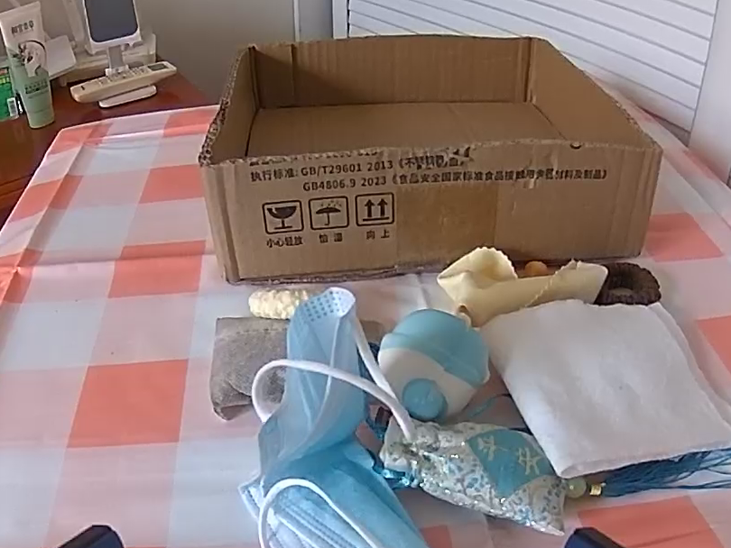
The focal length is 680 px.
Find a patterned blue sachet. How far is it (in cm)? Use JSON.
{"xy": [479, 468], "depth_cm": 25.2}
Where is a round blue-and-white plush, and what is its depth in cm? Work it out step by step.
Position in the image: (434, 364)
Edge pixels: (405, 317), (467, 405)
Size in pixels = sqrt((467 - 405)**2 + (405 - 317)**2) = 108 px
Physical size ~ 4.6 cm
Depth = focal length * physical size / size in pixels = 680 * 4.6 / 108 = 29.0 cm
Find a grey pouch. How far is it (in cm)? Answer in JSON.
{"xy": [240, 373], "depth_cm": 30.6}
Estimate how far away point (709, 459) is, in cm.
27.6
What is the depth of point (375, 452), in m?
0.264
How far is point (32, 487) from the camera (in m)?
0.281
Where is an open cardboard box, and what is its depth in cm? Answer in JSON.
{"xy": [434, 202], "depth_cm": 35.1}
